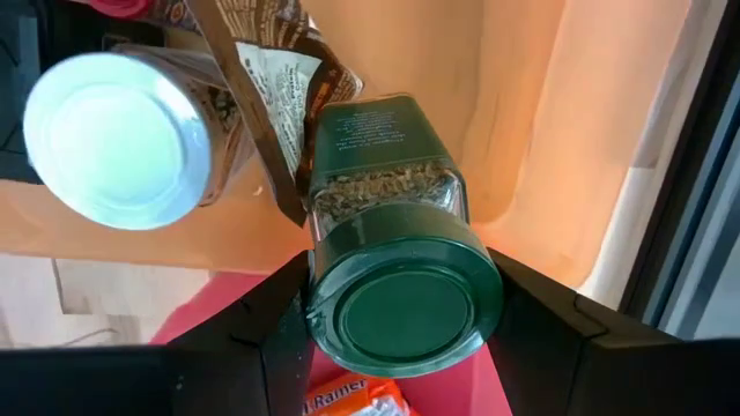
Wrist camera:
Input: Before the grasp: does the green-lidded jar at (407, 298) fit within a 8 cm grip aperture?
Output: Yes
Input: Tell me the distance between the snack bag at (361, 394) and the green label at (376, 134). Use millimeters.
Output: About 178 mm, straight-line.
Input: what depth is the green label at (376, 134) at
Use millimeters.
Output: That's 120 mm.
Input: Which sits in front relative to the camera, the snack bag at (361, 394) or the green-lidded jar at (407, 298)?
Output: The green-lidded jar, I think.
